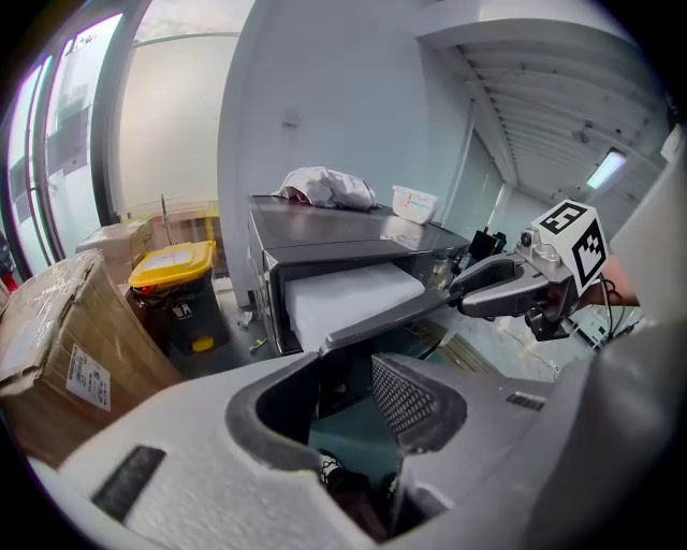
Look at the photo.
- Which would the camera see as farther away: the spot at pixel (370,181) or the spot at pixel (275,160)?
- The spot at pixel (370,181).
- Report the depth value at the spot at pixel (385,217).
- Maybe 44.7cm.
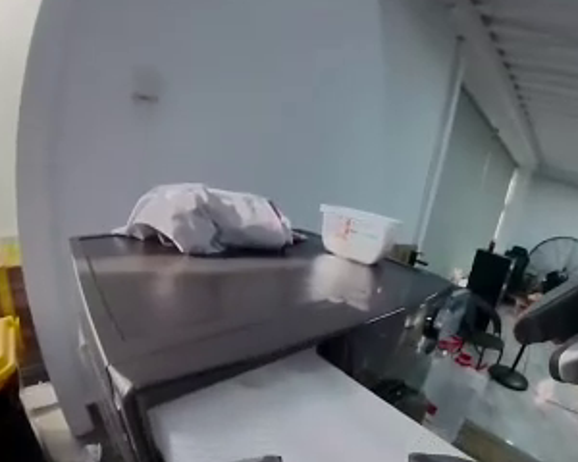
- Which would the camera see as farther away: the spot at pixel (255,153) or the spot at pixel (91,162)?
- The spot at pixel (255,153).
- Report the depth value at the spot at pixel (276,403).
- Maybe 20.8cm.
